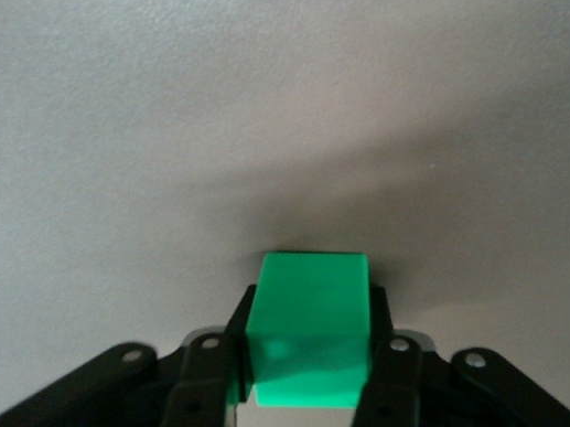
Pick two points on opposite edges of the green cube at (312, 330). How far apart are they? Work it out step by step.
Real size ~ 3.5 cm
Opposite edges: (245, 330), (369, 330)
Size in the image = 369 - 245 = 124 px
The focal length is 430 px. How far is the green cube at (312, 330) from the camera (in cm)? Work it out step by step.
Depth = focal length * real size / size in the image = 430 * 3.5 / 124 = 12.1 cm
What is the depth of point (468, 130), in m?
0.121
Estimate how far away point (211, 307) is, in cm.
16.1
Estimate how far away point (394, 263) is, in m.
0.147
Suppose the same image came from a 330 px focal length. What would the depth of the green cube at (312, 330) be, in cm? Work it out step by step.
Depth = focal length * real size / size in the image = 330 * 3.5 / 124 = 9.3 cm
